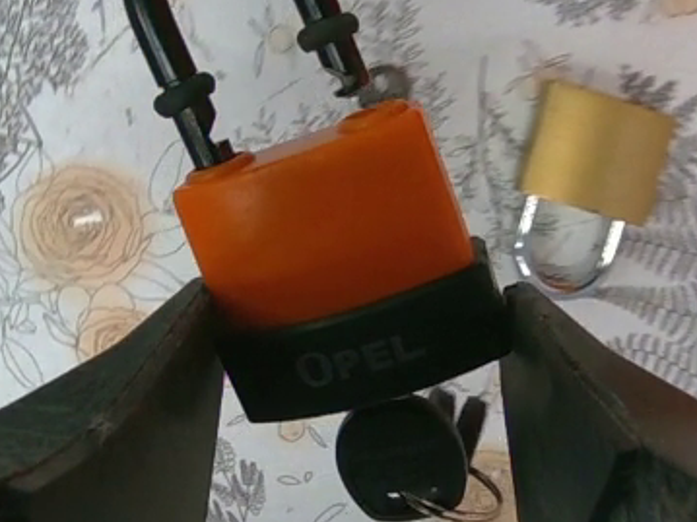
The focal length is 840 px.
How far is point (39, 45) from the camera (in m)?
0.261
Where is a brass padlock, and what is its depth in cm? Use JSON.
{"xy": [587, 158], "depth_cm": 27.8}
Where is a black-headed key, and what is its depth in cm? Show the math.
Pixel: (402, 453)
Opposite edges: (341, 477), (472, 442)
Size in the image = sqrt((472 - 341)**2 + (477 - 442)**2) = 136 px
Physical size ~ 2.3 cm
Depth = focal length * physical size / size in the image = 840 * 2.3 / 136 = 14.2 cm
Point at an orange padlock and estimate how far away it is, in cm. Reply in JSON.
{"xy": [323, 214], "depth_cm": 12.5}
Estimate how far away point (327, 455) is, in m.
0.292
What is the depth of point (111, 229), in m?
0.271
